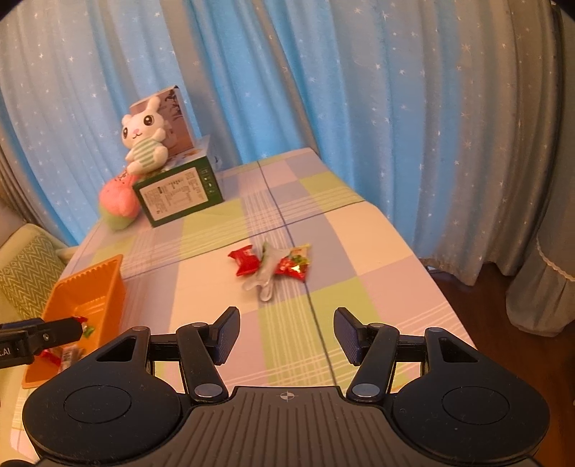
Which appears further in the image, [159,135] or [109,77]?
[109,77]

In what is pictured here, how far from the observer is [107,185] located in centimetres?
64.6

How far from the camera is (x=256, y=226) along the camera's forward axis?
529 mm

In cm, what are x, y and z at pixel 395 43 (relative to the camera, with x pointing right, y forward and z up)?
(33.7, 60.5, 63.8)

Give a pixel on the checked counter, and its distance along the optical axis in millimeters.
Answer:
(359,230), 453 millimeters

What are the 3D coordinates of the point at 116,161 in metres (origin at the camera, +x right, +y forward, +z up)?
(-0.687, 0.892, 0.354)

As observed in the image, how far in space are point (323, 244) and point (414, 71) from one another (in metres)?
0.697

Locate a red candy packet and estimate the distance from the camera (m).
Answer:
(246, 260), 0.429 m

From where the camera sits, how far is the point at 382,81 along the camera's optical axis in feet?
2.192

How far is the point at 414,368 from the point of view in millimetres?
246

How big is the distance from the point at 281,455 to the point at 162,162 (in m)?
0.661

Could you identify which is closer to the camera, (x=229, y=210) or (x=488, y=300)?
(x=229, y=210)

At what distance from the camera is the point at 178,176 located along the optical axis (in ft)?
1.903

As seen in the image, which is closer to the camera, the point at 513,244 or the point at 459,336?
the point at 459,336

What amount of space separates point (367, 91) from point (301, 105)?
22.0 centimetres

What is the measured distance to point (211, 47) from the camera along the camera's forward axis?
2.070 ft

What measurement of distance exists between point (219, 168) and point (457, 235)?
1.026m

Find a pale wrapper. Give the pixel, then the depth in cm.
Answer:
(264, 278), 38.8 cm

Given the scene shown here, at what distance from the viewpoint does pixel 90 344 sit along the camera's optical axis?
1.216 ft

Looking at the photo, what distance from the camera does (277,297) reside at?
38.3 cm

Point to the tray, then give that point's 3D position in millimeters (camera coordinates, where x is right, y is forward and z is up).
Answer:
(90,287), at (-411, 452, -82)
